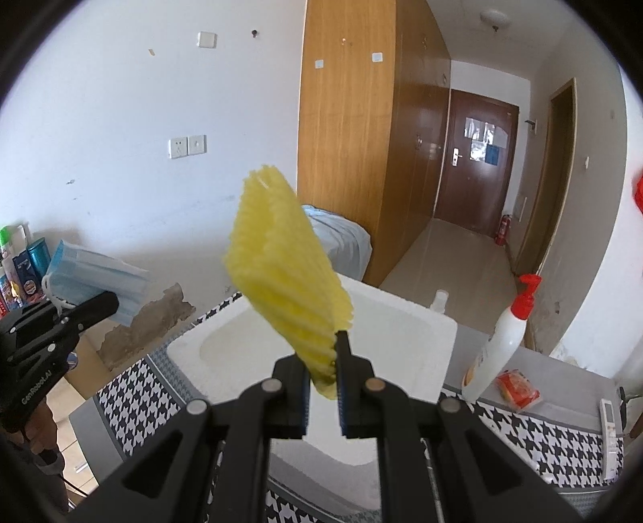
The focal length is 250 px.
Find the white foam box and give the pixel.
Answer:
(401,322)

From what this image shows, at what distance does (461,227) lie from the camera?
10.546 ft

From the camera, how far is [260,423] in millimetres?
60

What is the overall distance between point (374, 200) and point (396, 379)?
3.993 ft

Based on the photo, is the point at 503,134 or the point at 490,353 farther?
the point at 503,134

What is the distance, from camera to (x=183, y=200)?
92.5 cm

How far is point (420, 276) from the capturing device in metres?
1.999

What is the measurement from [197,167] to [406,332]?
107.8 cm

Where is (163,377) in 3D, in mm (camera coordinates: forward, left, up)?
(290, 237, -156)

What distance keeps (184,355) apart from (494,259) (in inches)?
123.17

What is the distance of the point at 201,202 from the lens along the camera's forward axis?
1.009 metres

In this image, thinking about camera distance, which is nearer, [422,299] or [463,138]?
[422,299]

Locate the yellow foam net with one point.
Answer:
(285, 277)

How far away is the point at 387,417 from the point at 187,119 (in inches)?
45.02

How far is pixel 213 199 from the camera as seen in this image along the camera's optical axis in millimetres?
1062

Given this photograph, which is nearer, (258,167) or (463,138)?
(258,167)

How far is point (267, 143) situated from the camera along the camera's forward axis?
1196mm

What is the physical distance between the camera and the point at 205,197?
101.6cm

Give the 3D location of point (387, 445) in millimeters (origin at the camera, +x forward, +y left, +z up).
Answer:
(49, -16, -43)
